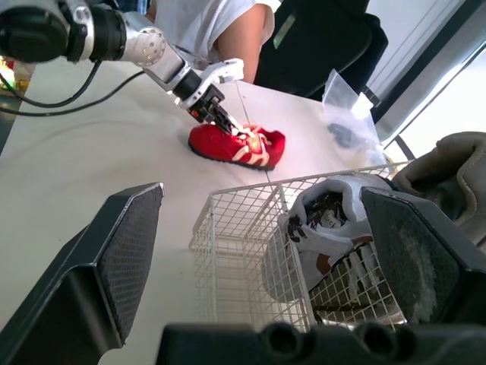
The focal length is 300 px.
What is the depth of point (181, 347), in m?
0.044
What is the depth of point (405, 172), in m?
0.253
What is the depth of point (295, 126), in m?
0.700
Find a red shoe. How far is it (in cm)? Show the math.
Position in the image: (257, 148)
Endpoints: (191, 133), (283, 153)
Span in the image = √((283 - 191)² + (153 - 133)²) = 94 px
Actual span ≈ 16.1 cm
Depth = focal length · actual span / span in the image = 300 · 16.1 / 94 = 51.4 cm
